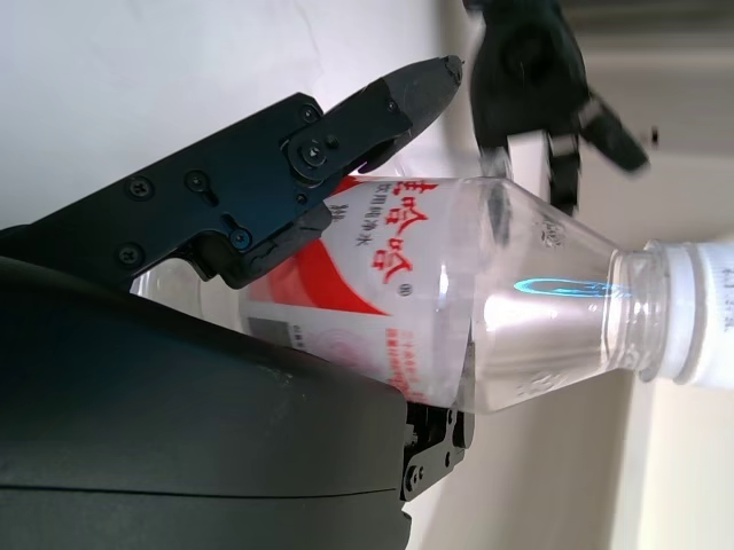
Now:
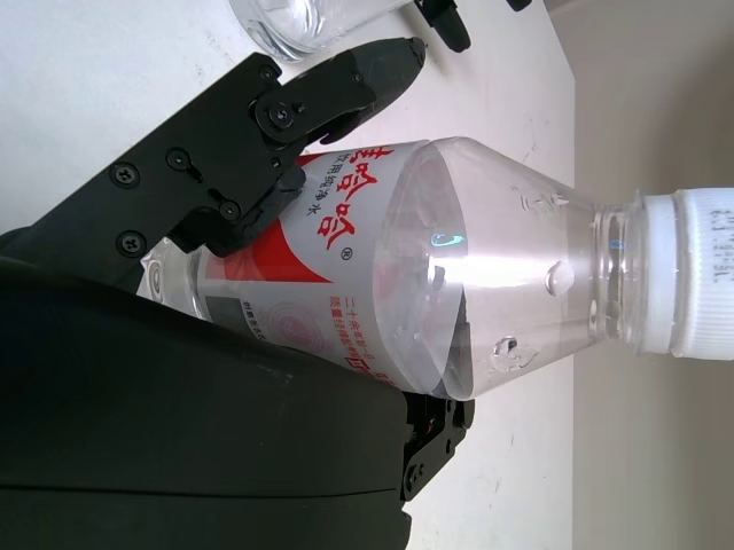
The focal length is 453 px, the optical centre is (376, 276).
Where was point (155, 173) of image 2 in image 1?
on the gripper
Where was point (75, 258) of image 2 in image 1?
on the gripper
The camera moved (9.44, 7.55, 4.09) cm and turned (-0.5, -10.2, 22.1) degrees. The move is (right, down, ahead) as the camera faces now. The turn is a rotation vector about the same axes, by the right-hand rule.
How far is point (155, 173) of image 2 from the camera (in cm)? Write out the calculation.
Match in image 1: it moves with the camera, so can't triangulate
Depth by eye ≈ 6.9 cm
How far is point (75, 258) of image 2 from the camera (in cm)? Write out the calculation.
Match in image 1: it moves with the camera, so can't triangulate
Depth by eye ≈ 6.2 cm
